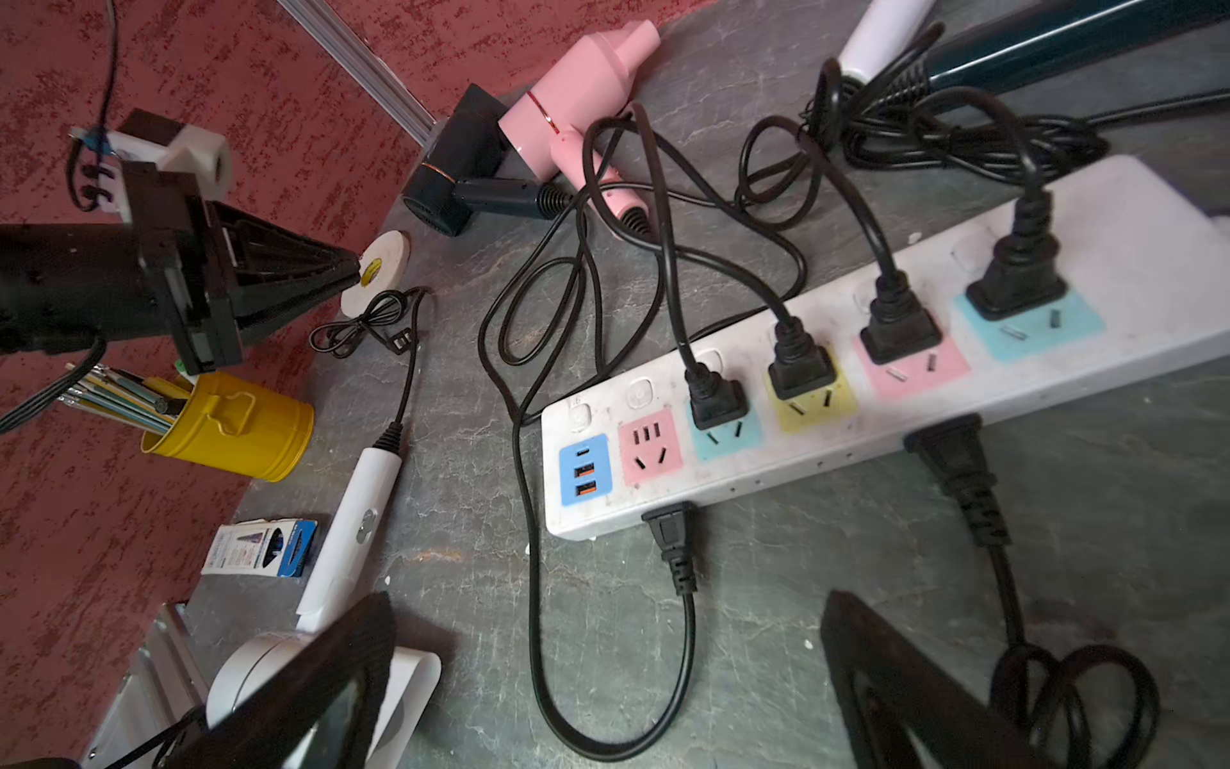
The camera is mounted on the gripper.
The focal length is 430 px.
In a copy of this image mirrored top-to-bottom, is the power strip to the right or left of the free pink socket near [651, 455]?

Right.

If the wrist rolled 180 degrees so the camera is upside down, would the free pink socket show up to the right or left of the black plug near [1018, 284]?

Right.

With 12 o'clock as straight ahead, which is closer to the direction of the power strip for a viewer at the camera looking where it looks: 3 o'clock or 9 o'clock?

3 o'clock.

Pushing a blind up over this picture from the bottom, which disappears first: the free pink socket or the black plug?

The free pink socket.

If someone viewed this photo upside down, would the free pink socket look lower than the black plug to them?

No.

